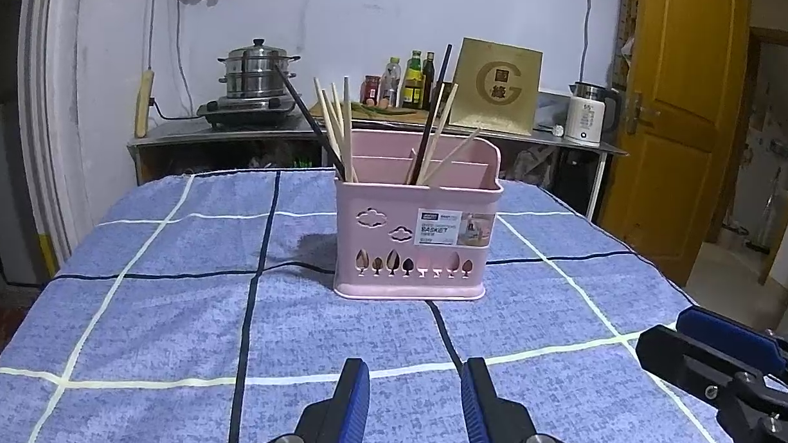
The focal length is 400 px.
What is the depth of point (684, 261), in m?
1.856
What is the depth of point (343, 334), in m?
0.315
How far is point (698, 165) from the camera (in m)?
1.562
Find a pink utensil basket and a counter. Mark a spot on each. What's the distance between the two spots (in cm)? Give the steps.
Pink utensil basket: at (417, 245), depth ≈ 35.1 cm
Counter: at (153, 345), depth ≈ 26.2 cm
Offset in the image plane ≈ 22.7 cm
Depth offset = 35.1 - 26.2 = 8.9 cm
Straight-line distance = √(offset in the image plane² + depth offset²) = √(22.7² + 8.9²) = 24.4 cm
